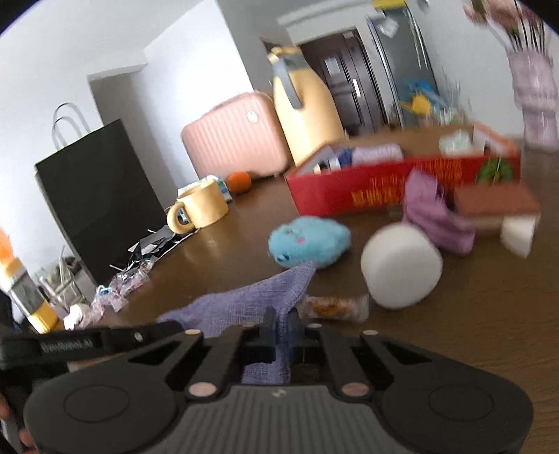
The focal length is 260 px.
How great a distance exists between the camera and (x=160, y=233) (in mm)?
502

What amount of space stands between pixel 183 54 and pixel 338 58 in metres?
2.73

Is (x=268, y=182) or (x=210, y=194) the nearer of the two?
(x=210, y=194)

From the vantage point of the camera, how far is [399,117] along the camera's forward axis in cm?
255.8

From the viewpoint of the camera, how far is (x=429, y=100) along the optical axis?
185.2cm

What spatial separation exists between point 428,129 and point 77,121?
311.4cm

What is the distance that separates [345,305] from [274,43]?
4.32 m

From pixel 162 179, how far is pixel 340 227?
4.18m

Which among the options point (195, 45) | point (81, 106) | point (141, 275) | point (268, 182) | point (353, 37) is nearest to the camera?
point (141, 275)

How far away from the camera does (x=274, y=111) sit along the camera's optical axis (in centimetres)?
58.6

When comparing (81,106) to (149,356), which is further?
(81,106)

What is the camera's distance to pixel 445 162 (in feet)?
0.81

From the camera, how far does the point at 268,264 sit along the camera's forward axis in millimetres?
318

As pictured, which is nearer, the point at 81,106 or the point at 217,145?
the point at 217,145

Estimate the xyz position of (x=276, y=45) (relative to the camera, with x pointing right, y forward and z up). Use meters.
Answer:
(-0.071, 3.079, 3.209)

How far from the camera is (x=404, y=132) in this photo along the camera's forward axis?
43.2 cm

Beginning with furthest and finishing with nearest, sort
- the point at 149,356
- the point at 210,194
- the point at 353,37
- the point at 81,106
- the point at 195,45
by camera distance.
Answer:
the point at 353,37 → the point at 195,45 → the point at 81,106 → the point at 210,194 → the point at 149,356

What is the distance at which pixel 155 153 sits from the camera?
11.490ft

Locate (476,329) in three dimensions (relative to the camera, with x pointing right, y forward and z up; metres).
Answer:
(0.140, 0.142, -0.056)

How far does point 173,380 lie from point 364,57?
5018mm

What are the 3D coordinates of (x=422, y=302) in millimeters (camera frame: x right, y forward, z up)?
(114, 185, -41)

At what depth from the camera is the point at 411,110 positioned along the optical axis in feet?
7.32

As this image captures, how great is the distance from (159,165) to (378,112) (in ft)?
12.61
